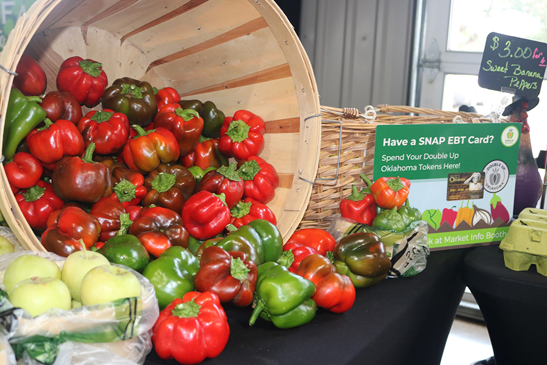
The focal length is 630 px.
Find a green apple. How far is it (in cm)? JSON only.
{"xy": [40, 295], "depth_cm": 70.9}
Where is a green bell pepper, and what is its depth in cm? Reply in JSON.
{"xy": [283, 297], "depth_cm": 83.0}
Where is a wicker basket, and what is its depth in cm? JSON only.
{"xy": [357, 151], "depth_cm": 113.8}
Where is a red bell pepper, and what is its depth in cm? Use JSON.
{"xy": [227, 276], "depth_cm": 84.1}
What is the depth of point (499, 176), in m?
1.172
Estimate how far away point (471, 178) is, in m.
1.156
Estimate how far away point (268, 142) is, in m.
1.164
